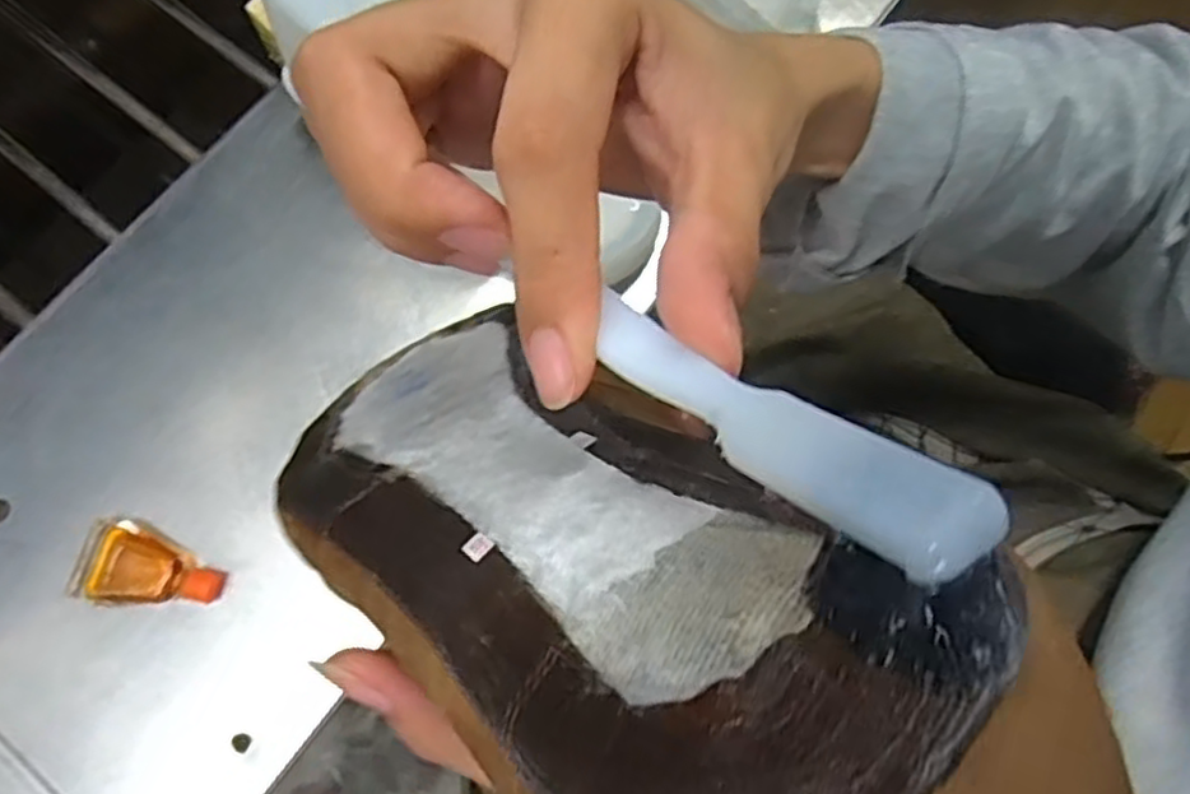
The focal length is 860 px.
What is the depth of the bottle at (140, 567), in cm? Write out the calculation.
Edge pixels: (73, 578), (228, 578)
Physical span ≈ 7.0 cm
Span in the image = 228 - 73 = 155 px
Distance from the camera = focal length · physical span / span in the image = 860 · 7.0 / 155 = 38.8 cm
